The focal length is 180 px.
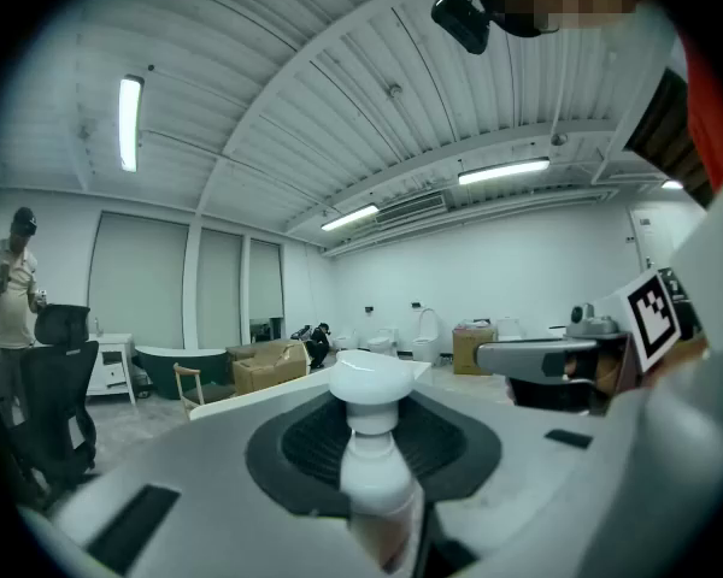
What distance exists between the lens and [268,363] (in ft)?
6.557

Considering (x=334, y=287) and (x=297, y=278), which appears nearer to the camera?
(x=297, y=278)

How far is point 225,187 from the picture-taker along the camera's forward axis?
2.166 meters

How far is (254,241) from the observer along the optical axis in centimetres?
337.5

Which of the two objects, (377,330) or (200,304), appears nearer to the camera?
(200,304)

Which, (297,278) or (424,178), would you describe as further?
(297,278)

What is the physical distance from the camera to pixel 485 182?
2.353 m

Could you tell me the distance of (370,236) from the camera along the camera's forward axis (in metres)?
3.752

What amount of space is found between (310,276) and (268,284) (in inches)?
41.85

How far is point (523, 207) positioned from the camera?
238.3cm

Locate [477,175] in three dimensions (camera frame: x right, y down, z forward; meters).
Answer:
(1.425, -1.416, 1.793)

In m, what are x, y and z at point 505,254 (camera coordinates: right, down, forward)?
(2.581, -0.626, 2.718)

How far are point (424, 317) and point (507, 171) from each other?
2.680 metres

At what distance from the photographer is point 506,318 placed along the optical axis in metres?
2.423

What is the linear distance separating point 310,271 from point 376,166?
284.1 centimetres

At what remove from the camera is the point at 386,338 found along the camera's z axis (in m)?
3.488

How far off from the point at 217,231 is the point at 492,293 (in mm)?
5157
